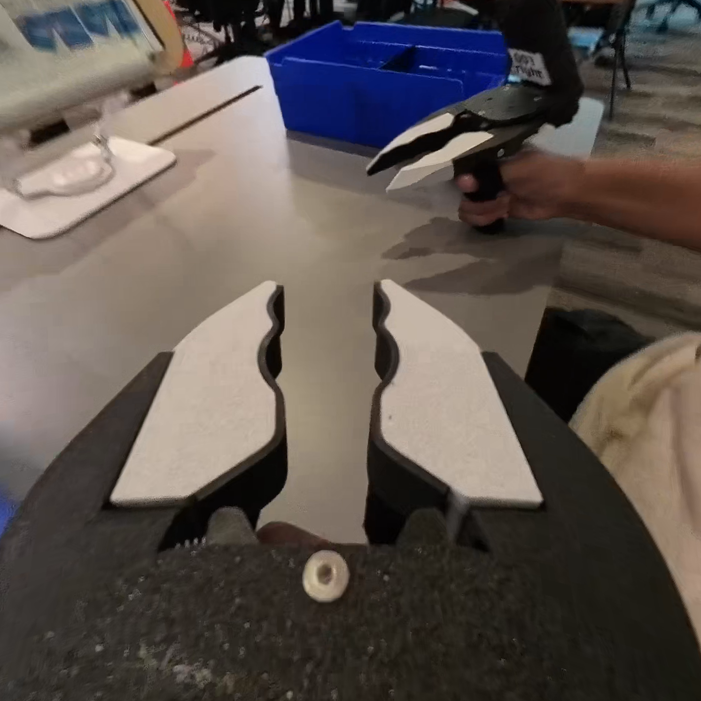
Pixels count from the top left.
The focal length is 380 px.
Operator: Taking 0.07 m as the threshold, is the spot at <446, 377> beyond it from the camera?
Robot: Yes.
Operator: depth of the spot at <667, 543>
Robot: About 0.28 m.
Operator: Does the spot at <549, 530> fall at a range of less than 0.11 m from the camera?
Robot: Yes.
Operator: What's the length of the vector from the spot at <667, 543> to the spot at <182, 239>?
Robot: About 0.49 m.
